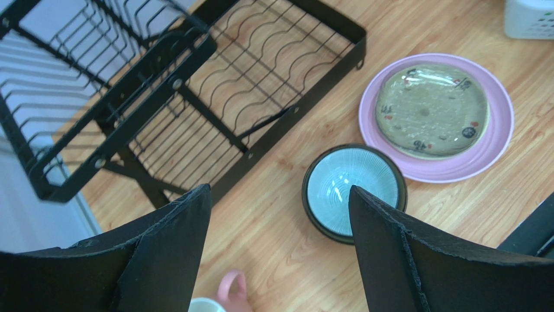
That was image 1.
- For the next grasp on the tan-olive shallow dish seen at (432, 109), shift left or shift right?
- Right.
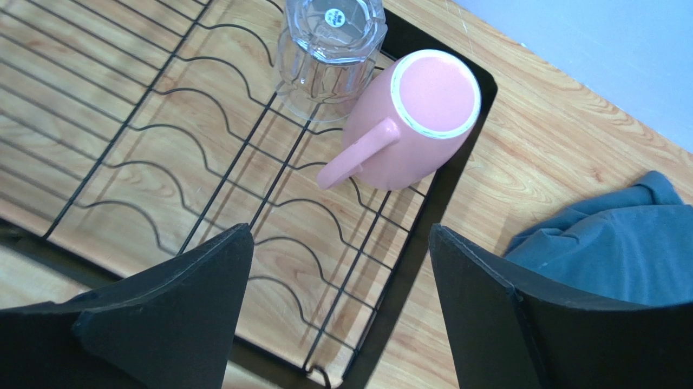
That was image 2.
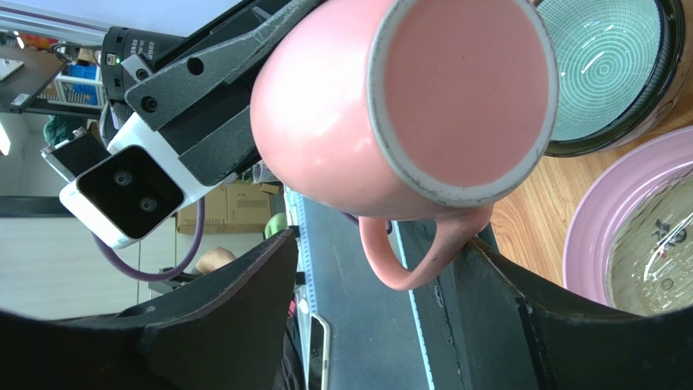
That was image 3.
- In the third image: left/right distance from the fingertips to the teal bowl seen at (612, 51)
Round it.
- Right 16 cm.
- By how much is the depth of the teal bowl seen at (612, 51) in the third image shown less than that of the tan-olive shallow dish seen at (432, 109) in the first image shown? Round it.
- 16 cm.
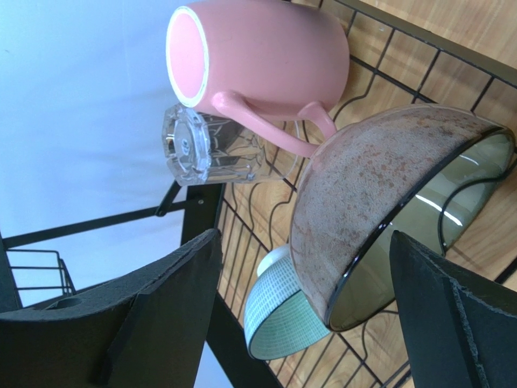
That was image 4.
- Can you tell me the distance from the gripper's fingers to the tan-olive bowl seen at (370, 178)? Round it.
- 4 cm.
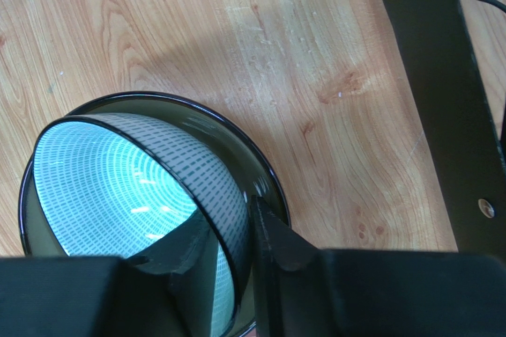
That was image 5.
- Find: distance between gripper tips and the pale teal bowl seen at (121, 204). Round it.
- 6 cm.
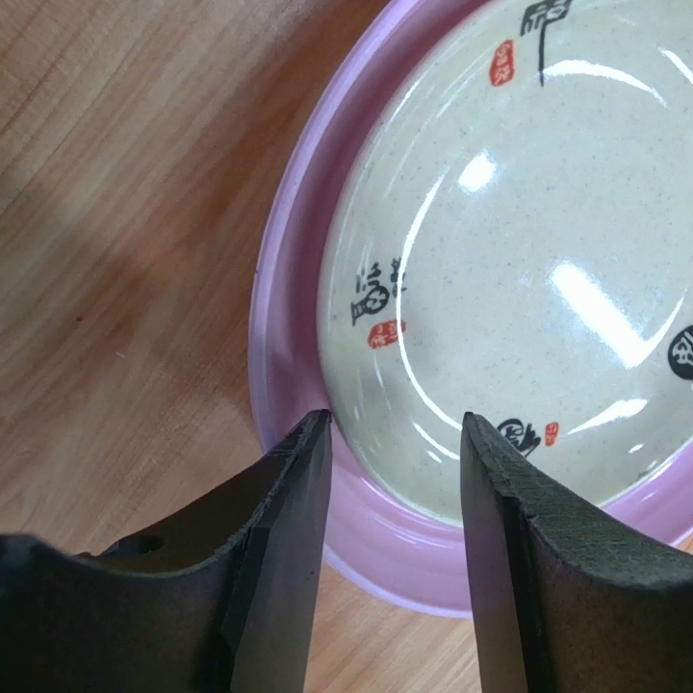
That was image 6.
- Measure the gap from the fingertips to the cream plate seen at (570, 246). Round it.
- 7 cm.
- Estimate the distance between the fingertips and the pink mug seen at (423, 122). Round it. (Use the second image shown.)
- 10 cm.
